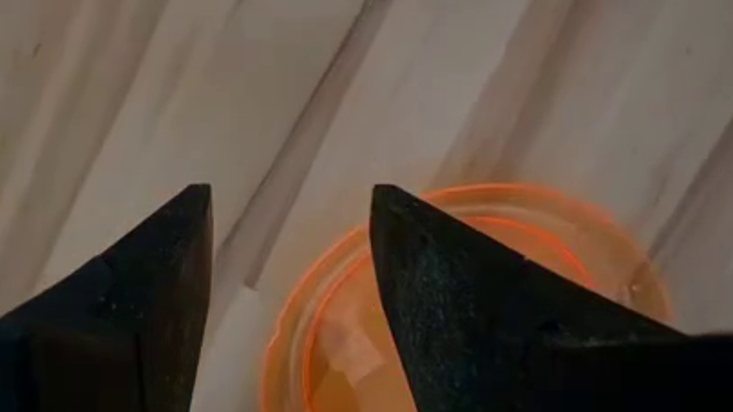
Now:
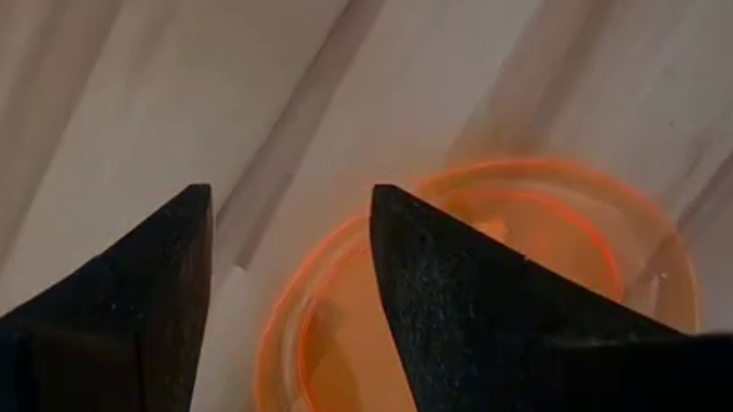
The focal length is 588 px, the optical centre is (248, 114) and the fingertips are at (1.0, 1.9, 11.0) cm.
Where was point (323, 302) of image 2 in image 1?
[325, 318]
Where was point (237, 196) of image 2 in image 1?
[245, 220]
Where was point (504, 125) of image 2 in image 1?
[479, 155]
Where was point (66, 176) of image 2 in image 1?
[96, 197]
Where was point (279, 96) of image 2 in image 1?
[280, 131]
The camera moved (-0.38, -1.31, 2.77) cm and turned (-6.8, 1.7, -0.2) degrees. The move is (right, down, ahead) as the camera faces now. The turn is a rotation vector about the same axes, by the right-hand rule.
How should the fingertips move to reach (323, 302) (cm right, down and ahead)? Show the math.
In image 1: (325, 318)
Lens distortion: small
With the camera's turn undone = (325, 318) rotated by (6.8, -1.7, 0.2) degrees = (304, 242)
Disparity in y = 242 - 302 = -60 px
Pixels from centre = 242 - 114 = 128 px
Depth = (focal length × move down - pixels from centre × move ahead) / disparity = (588 × (-1.31) - 128 × 2.77) / (-60) = (-770.28 - 354.56) / (-60) = -1124.84 / (-60) = 18.7 cm
Right of the camera = (x - centre x) × depth / focal length = (323 - 248) × 18.7 / 588 = 2.4 cm
Down from the camera = (y - centre y) × depth / focal length = (302 - 114) × 18.7 / 588 = 6.0 cm
From the fingertips = (right, down, depth) - fingertips = (2.4, 6.0, 18.7) - (1.0, 1.9, 11.0) = (1.4, 4.1, 7.7) cm
Is that point where the fingertips would close? no
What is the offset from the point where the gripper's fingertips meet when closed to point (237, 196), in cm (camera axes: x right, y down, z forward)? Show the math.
In image 1: (245, 220)
Lens distortion: small
With the camera's turn undone = (245, 220) rotated by (6.8, -1.7, 0.2) degrees = (227, 149)
Disparity in y = 149 - 196 = -47 px
Pixels from centre = 149 - 114 = 35 px
Depth = (focal length × move down - pixels from centre × move ahead) / disparity = (588 × (-1.31) - 35 × 2.77) / (-47) = (-770.28 - 96.95) / (-47) = -867.23 / (-47) = 18.5 cm
Right of the camera = (x - centre x) × depth / focal length = (237 - 248) × 18.5 / 588 = -0.3 cm
Down from the camera = (y - centre y) × depth / focal length = (196 - 114) × 18.5 / 588 = 2.6 cm
From the fingertips = (right, down, depth) - fingertips = (-0.3, 2.6, 18.5) - (1.0, 1.9, 11.0) = (-1.3, 0.7, 7.5) cm
Is that point where the fingertips would close? no
